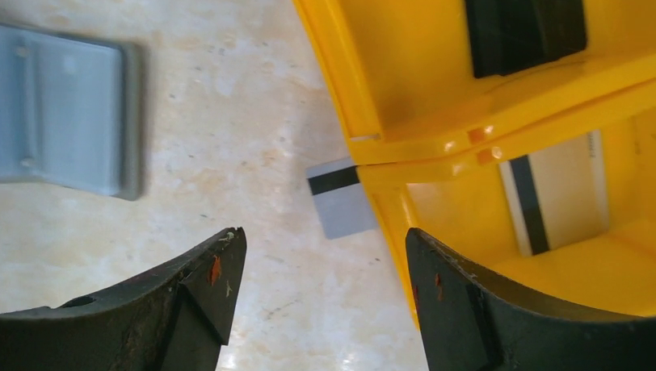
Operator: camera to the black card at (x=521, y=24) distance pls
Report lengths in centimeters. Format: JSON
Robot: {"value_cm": 20.7}
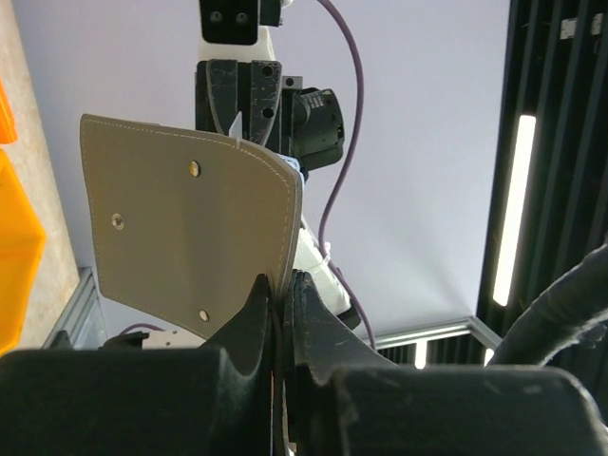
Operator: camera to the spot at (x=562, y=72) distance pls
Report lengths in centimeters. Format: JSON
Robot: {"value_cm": 206.2}
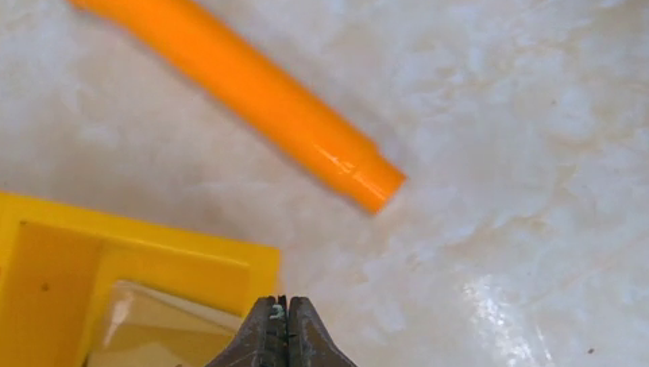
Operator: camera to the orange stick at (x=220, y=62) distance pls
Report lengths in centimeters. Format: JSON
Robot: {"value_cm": 29.3}
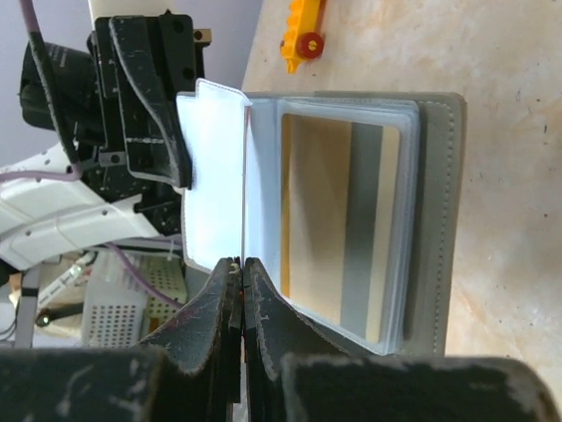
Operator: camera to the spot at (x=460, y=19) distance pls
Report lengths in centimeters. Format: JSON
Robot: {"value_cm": 28.5}
